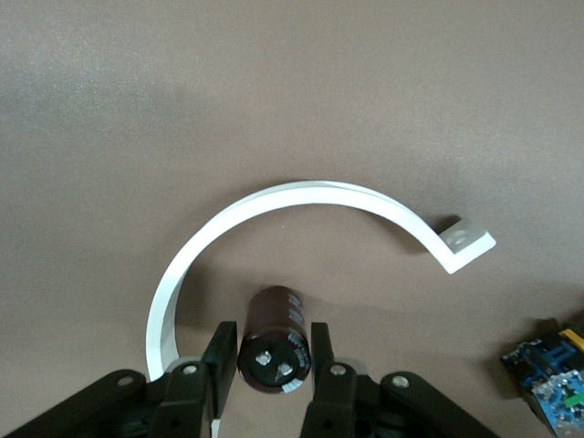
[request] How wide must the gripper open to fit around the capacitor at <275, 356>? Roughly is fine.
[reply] roughly 25mm
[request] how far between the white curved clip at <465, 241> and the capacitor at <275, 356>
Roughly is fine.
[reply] roughly 98mm
